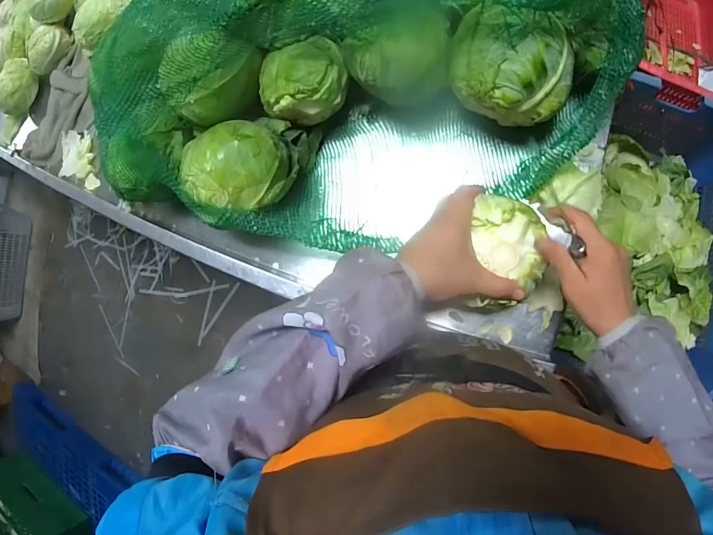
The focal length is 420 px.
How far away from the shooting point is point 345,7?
1.147 feet

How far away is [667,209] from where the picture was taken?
736 mm

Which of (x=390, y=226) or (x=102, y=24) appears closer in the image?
(x=390, y=226)

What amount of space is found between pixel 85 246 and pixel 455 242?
1.823m

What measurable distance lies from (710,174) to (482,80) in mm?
761

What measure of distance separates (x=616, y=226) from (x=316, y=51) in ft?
2.117

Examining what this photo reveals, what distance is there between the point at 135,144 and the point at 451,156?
0.389 metres

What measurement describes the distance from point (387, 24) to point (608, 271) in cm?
31.2

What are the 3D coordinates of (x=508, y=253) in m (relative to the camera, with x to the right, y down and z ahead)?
(0.137, -0.011, 0.361)

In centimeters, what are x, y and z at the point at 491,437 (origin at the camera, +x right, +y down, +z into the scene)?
(6.6, 8.9, 19.6)

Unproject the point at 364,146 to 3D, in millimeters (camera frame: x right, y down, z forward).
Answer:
(8, -148, 504)

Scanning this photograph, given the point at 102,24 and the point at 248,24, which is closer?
the point at 248,24

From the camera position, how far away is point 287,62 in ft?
1.358

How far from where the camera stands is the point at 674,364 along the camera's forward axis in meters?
0.265

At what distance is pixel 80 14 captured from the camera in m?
0.521

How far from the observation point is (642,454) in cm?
19.6

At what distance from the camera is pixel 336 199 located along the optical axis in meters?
0.500

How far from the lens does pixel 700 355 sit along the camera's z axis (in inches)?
24.17

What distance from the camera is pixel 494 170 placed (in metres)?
0.459

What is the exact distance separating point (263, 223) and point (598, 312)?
0.340 metres
